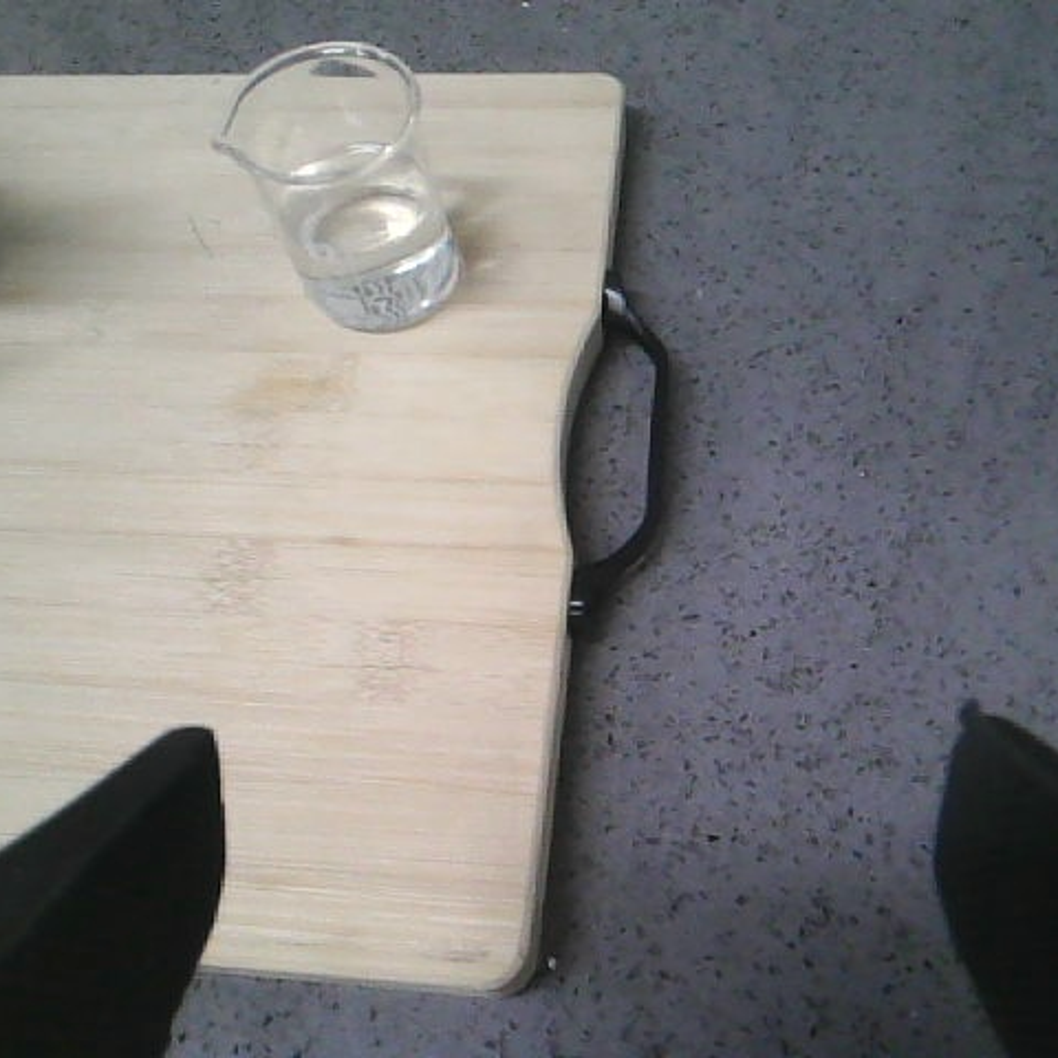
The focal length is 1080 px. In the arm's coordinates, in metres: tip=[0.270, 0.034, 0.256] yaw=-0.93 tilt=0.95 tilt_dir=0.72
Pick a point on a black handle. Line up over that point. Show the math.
Black handle: pixel (594, 578)
Where the gripper would land: (679, 1010)
Offset right in the picture ≈ -0.014 m
Offset up in the picture ≈ 0.097 m
Picture right, in the arm's axes = (cos(yaw), sin(yaw)) = (cos(-0.93), sin(-0.93)) = (0.598, -0.802)
Picture up, in the arm's axes = (-sin(yaw), cos(yaw)) = (0.802, 0.598)
Move = offset right × picture right + offset up × picture up = -0.014 × (0.598, -0.802) + 0.097 × (0.802, 0.598) = (0.069, 0.069) m
New position = tip + move = (0.270, 0.034) + (0.069, 0.069) = (0.339, 0.103) m
Length of the move = √(0.069² + 0.069²) = 0.098 m
Lined up before the move (within 0.02 m)? 0.098 ≥ 0.02, so no
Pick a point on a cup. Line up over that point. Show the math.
Cup: pixel (322, 181)
Where the gripper would land: (679, 1010)
Offset right in the picture ≈ -0.070 m
Offset up in the picture ≈ 0.173 m
Picture right, in the arm's axes = (cos(yaw), sin(yaw)) = (cos(-0.93), sin(-0.93)) = (0.598, -0.802)
Picture up, in the arm's axes = (-sin(yaw), cos(yaw)) = (0.802, 0.598)
Move = offset right × picture right + offset up × picture up = -0.070 × (0.598, -0.802) + 0.173 × (0.802, 0.598) = (0.097, 0.160) m
New position = tip + move = (0.270, 0.034) + (0.097, 0.160) = (0.367, 0.194) m
Length of the move = √(0.097² + 0.160²) = 0.187 m
Lined up before the move (within 0.02 m)? 0.187 ≥ 0.02, so no
